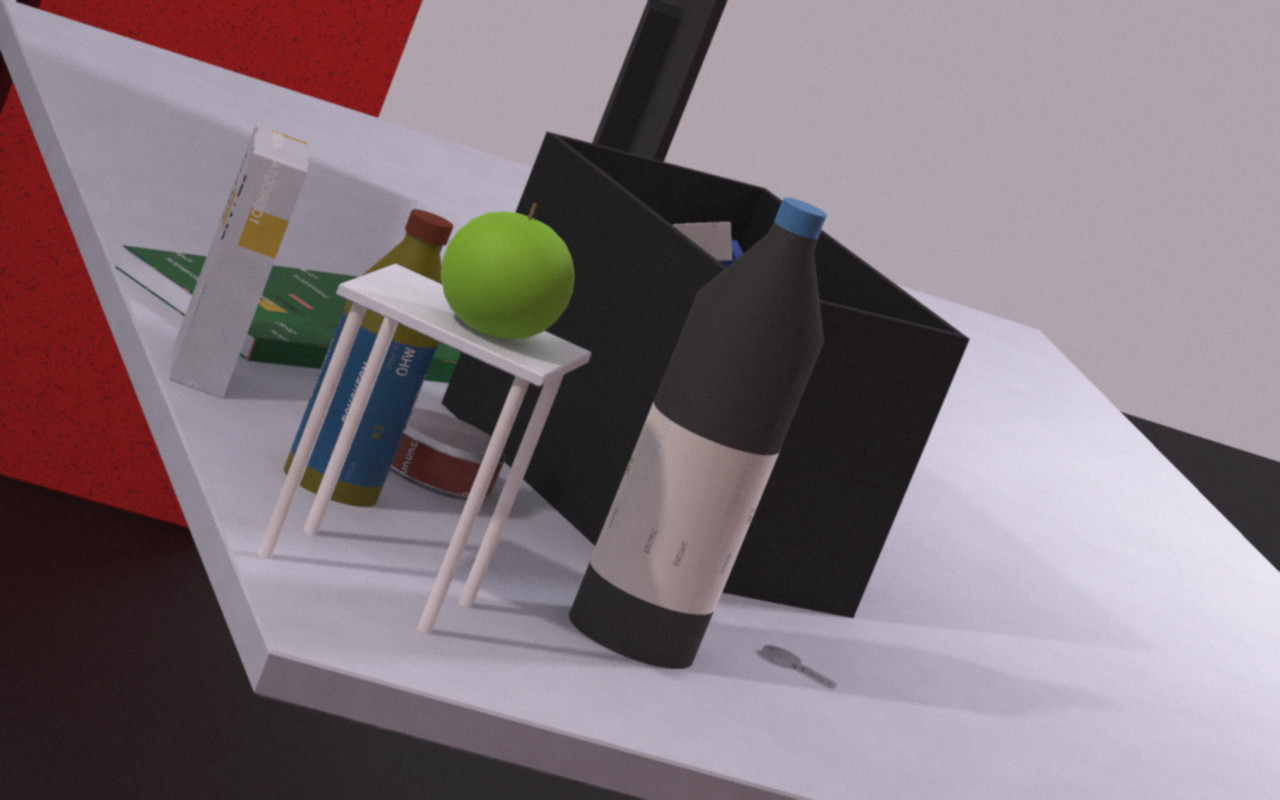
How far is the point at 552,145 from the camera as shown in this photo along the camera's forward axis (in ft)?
10.768

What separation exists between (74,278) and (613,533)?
2613 mm

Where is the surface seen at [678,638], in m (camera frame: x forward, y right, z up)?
(2.930, 0.025, -0.155)

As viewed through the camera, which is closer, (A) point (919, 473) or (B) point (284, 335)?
(B) point (284, 335)

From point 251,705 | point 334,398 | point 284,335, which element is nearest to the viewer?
point 334,398

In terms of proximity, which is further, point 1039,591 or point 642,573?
point 1039,591

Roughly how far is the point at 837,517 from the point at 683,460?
11.85 inches

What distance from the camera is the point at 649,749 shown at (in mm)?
2766

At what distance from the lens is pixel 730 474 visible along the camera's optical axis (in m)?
2.897

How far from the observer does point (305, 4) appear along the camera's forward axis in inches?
212.49

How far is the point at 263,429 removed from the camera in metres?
3.104

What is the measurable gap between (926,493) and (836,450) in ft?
1.666

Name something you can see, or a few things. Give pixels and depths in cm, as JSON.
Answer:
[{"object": "box", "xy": [239, 261], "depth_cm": 311.1}, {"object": "bottle", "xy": [707, 449], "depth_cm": 289.0}]

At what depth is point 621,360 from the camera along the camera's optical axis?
315.6 cm

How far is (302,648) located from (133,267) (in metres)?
0.716

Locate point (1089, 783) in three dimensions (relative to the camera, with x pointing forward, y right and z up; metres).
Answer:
(3.050, 0.304, -0.259)

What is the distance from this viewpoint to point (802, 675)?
3.035 m

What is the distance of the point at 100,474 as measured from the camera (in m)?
5.535
